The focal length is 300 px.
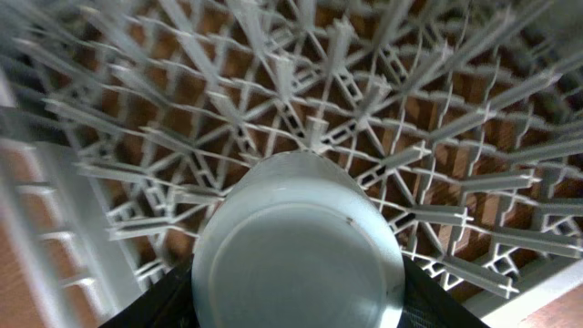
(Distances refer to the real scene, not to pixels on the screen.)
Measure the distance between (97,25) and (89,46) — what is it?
2.3 cm

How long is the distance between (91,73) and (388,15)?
0.300 meters

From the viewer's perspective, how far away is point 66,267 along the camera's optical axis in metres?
0.225

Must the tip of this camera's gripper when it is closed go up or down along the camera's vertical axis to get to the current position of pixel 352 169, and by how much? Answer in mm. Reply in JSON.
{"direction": "up", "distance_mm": 29}

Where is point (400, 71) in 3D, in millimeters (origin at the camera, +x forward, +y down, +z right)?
(295, -92, 112)

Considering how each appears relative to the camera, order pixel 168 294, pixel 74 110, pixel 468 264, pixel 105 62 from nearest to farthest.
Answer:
pixel 168 294
pixel 468 264
pixel 74 110
pixel 105 62

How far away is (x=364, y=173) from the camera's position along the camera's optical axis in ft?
0.922

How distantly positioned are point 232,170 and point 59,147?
15.7 centimetres

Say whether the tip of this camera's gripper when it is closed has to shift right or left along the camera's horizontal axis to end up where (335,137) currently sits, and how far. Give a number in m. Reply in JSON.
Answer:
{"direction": "right", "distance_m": 0.046}

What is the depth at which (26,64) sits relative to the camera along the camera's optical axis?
0.291 m

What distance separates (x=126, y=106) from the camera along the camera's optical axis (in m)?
0.298

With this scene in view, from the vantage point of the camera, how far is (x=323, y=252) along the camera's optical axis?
0.235 feet

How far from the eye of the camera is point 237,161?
281 mm

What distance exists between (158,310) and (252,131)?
23.5 cm

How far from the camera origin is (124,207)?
0.916 feet

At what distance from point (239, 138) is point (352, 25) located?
0.537 feet

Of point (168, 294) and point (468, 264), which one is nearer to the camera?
point (168, 294)

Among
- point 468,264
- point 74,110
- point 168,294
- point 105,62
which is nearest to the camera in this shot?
point 168,294

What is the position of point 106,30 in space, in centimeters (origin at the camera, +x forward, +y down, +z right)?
(30.3, -13.7, -18.9)

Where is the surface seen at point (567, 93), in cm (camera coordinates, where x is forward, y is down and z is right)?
(28.9, -6.9, 27.4)

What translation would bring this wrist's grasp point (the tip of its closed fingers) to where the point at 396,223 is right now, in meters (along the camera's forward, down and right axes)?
(0.184, 0.023, 0.102)

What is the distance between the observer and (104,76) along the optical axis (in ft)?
0.994

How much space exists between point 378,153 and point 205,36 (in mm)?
210

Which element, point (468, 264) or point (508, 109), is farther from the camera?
point (508, 109)

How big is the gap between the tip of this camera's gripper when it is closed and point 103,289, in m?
0.209

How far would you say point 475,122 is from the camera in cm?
28.4
